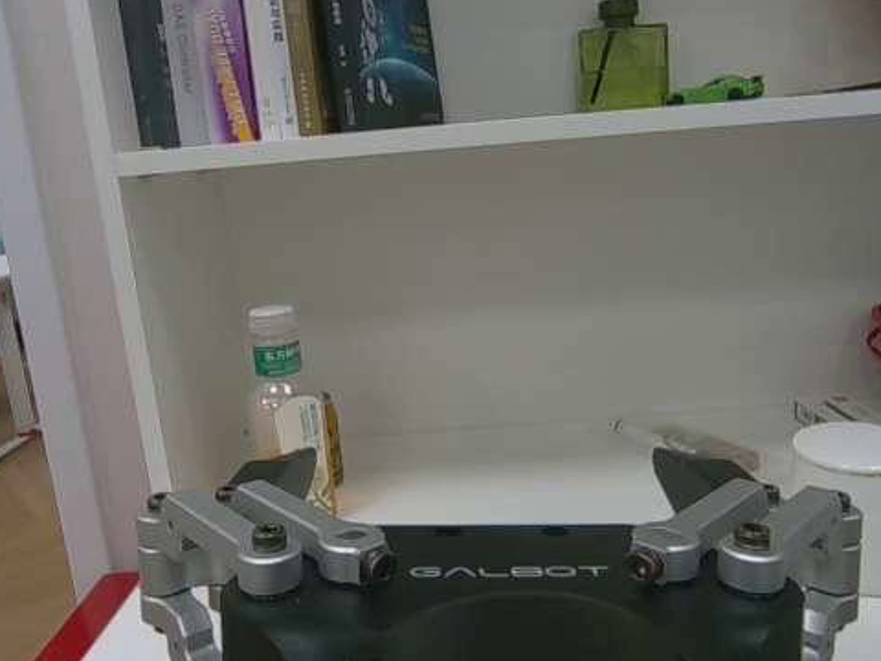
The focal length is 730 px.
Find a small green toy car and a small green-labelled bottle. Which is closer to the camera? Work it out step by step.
Small green toy car: pixel (729, 92), depth: about 61.0 cm
Small green-labelled bottle: pixel (623, 56), depth: about 73.5 cm
Depths: 61.0 < 73.5
Answer: small green toy car
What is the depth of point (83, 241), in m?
0.828
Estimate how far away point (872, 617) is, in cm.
47.7
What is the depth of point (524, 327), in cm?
83.5
